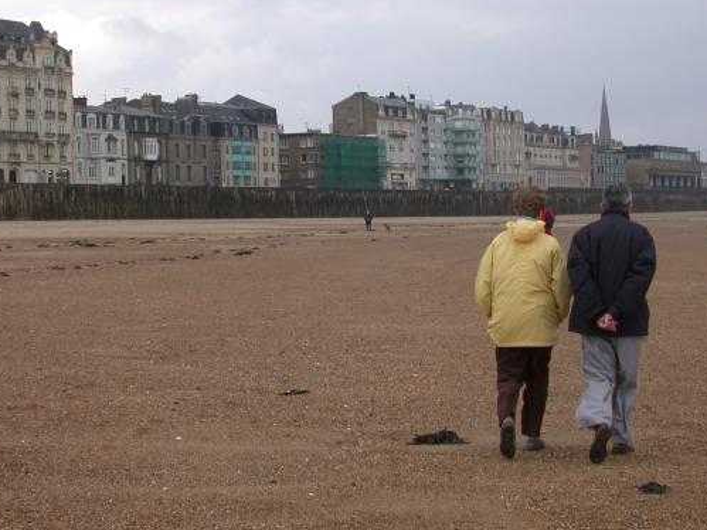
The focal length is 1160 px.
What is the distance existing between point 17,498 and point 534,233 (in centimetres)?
366

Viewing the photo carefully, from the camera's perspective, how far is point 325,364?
12.1 meters

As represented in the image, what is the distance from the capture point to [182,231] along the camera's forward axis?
56.4m

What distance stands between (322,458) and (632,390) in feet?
6.97

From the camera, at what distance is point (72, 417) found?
30.5 ft

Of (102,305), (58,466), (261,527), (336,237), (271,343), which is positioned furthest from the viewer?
(336,237)

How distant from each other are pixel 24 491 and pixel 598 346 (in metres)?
3.74

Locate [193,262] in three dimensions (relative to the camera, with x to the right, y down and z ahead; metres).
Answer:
(-4.26, -0.06, 30.92)

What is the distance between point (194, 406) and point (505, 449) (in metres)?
3.18

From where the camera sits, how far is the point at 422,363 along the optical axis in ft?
40.3

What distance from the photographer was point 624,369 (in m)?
7.67

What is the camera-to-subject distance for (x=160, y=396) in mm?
10275

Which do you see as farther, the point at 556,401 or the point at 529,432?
the point at 556,401

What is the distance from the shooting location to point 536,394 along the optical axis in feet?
26.1

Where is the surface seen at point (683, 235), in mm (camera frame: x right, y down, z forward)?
(15077, -1326, 52928)

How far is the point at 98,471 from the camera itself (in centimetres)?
749

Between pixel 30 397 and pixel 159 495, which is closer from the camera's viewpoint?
pixel 159 495

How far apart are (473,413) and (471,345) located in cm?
437

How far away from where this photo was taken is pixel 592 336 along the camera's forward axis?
7.66 m

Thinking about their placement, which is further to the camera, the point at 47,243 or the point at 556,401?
the point at 47,243

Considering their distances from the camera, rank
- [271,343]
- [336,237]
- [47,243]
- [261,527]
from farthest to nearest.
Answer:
[336,237], [47,243], [271,343], [261,527]

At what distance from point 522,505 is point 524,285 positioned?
67.2 inches

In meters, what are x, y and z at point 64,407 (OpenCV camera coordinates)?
(-2.41, 1.19, 9.73)
